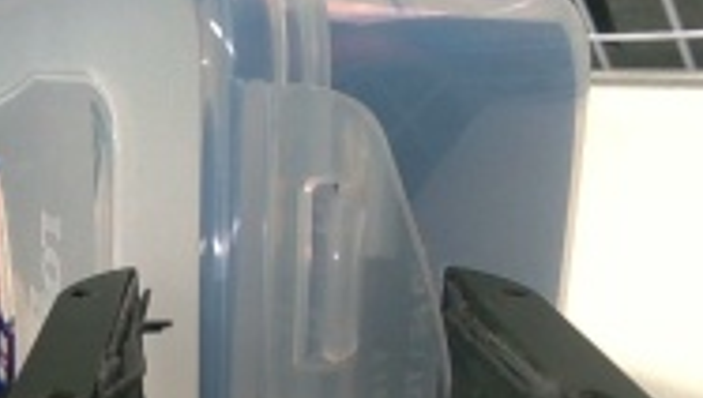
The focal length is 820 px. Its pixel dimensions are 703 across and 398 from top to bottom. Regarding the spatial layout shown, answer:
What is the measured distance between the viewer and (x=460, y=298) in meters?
0.10

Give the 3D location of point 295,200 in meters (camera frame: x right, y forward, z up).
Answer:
(-0.006, 0.088, 0.000)

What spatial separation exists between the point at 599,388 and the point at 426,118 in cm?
4.1

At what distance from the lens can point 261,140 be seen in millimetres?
86

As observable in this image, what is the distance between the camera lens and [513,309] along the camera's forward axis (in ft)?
0.31

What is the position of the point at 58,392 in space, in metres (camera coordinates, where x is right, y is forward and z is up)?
(-0.026, 0.068, -0.017)

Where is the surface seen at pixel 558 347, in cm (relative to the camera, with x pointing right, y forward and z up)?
(2.1, 8.6, -1.5)

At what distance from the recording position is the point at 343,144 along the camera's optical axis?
0.09 metres

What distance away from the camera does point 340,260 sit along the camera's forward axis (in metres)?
0.09

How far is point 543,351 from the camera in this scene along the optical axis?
8.5cm

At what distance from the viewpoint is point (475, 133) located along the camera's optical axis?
0.374ft

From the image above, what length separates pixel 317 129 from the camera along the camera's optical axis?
0.292ft

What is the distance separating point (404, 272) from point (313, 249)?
1.5 centimetres

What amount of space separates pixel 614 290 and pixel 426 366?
34.5 cm

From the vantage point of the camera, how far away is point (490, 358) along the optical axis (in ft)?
0.30

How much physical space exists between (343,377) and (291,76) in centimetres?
3.5
